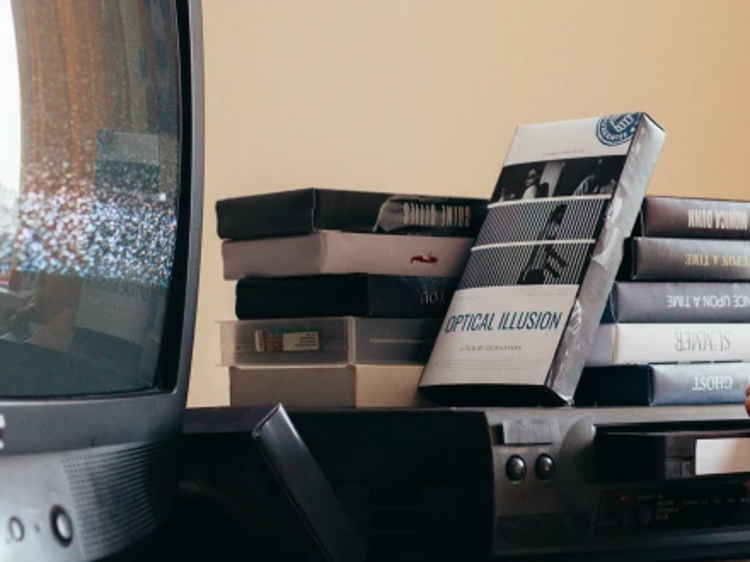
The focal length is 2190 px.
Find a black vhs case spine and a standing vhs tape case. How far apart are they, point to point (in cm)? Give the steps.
Black vhs case spine: pixel (345, 215), depth ≈ 140.4 cm
Standing vhs tape case: pixel (546, 261), depth ≈ 137.1 cm
Offset across the image ≈ 13.0 cm
Depth offset = 140.4 − 137.1 = 3.3 cm
Distance = √(offset across the image² + depth offset²) = √(13.0² + 3.3²) = 13.4 cm
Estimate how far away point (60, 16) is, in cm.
118.9
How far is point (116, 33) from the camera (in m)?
1.22
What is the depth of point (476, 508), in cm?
123.8
